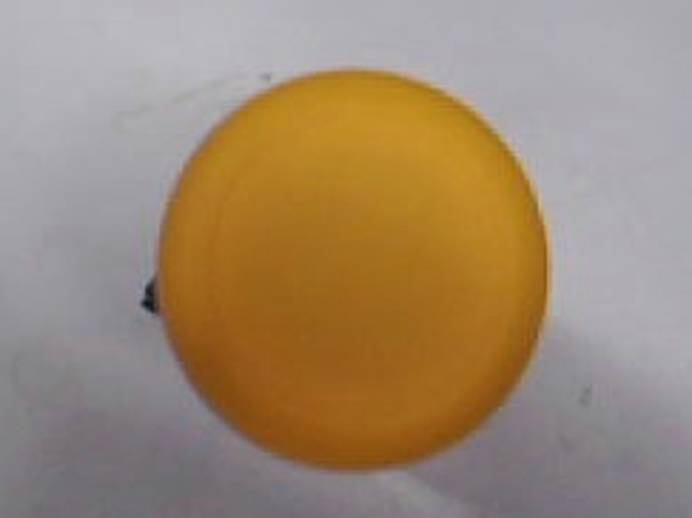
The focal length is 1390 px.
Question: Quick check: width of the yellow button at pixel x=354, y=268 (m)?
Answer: Around 0.038 metres.

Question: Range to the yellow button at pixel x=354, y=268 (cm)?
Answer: Around 13.5 centimetres.

